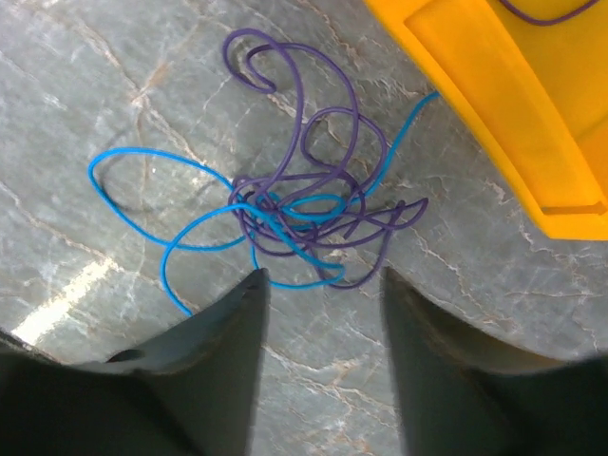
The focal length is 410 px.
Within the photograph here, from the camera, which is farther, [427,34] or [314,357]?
[314,357]

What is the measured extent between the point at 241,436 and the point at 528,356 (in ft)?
0.234

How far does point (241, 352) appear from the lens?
4.02 inches

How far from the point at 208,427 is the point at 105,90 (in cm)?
13.3

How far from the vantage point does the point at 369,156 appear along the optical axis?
172 millimetres

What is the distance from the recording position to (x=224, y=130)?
16.6cm

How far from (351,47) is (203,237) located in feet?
0.334

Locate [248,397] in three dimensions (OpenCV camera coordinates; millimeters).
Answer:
(-15, 46, 112)

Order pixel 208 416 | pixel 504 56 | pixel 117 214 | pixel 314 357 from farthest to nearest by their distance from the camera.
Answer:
pixel 314 357, pixel 117 214, pixel 504 56, pixel 208 416

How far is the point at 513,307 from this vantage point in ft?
0.697

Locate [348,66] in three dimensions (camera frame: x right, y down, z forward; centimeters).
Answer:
(1.7, -6.2, 15.5)

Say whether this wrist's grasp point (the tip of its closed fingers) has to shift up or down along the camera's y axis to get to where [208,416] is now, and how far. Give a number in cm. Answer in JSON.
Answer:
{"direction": "down", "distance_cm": 1.7}

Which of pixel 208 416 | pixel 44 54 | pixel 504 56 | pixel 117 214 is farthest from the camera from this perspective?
pixel 117 214

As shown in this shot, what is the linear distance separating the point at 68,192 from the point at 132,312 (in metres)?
0.065

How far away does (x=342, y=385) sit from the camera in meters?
0.235

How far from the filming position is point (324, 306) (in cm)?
20.8

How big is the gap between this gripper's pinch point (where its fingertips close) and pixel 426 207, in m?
0.065

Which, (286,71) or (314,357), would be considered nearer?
(286,71)

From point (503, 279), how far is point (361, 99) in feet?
0.389

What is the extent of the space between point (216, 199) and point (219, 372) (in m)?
0.107

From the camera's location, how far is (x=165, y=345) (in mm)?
82

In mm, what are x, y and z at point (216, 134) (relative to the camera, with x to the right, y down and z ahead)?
(-35, -37, 166)

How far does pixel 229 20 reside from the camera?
0.483ft

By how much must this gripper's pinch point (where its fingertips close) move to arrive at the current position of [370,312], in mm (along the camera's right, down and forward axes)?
(27, 26, 62)

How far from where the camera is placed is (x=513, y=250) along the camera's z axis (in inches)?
7.70

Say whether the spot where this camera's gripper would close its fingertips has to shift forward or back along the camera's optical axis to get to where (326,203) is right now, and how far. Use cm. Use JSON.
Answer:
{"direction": "forward", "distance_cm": 3.2}
